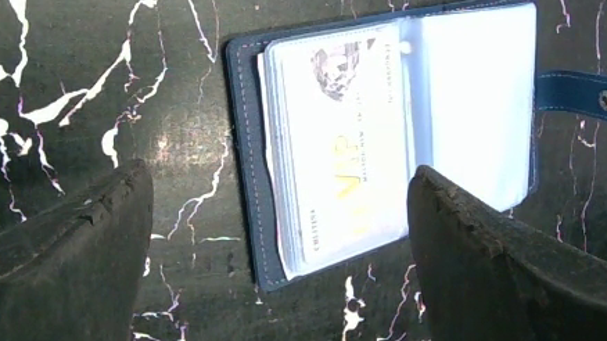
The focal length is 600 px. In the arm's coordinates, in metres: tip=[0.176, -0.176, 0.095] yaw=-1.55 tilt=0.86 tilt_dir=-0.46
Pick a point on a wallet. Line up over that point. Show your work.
Wallet: at (373, 96)
Going straight down, the gripper lands at: (176, 125)
Error right in the image ≈ 0.078 m
Error up in the image ≈ 0.007 m
Image right, in the arm's axes = (cos(yaw), sin(yaw)) = (cos(-1.55), sin(-1.55)) = (0.021, -1.000)
Image up, in the arm's axes = (-sin(yaw), cos(yaw)) = (1.000, 0.021)
Move = error right × image right + error up × image up = 0.078 × (0.021, -1.000) + 0.007 × (1.000, 0.021) = (0.009, -0.078) m
Target = tip + move = (0.176, -0.176) + (0.009, -0.078) = (0.185, -0.254) m
Length of the move = √(0.009² + (-0.078)²) = 0.079 m
Lined up before moving (within 0.02 m)? 0.079 ≥ 0.02, so no
